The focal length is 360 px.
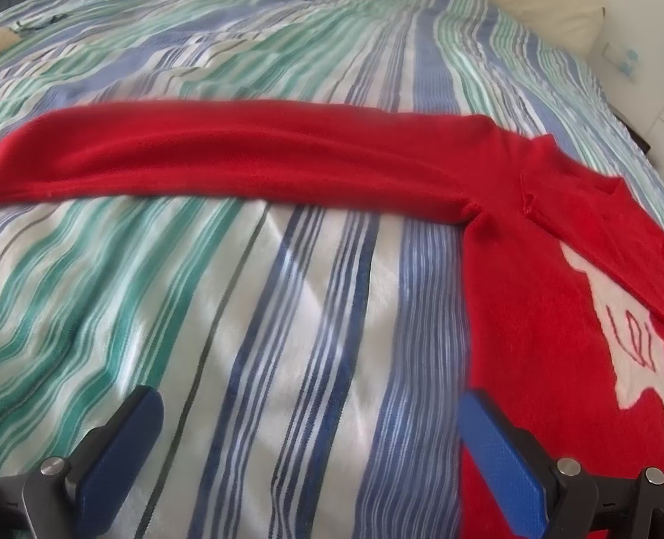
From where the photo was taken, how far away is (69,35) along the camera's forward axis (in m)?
0.301

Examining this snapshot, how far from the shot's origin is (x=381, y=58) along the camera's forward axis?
38.7cm

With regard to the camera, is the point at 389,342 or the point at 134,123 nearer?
the point at 389,342

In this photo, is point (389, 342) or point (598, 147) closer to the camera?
point (389, 342)

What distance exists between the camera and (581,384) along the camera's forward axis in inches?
6.09

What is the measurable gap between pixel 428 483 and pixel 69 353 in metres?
0.145

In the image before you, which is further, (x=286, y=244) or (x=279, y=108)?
(x=279, y=108)

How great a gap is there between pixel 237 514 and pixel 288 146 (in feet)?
0.614

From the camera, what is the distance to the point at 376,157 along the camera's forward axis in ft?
0.729

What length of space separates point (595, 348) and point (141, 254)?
0.835 feet

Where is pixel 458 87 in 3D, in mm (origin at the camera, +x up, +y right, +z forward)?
(228, 161, 389)

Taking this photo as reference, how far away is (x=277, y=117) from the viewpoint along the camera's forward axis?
0.728 feet

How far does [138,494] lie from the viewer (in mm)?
83

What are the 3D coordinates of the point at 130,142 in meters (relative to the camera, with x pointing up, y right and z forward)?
(0.075, -0.115, 0.175)

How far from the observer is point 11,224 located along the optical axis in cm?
12.9

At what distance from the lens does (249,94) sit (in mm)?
242

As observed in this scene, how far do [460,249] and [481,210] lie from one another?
0.036 m

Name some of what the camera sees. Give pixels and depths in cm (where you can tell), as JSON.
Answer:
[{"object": "bed", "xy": [197, 310], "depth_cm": 13.2}, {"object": "white motif", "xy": [627, 345]}, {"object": "red sweater", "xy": [534, 275], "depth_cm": 20.0}]
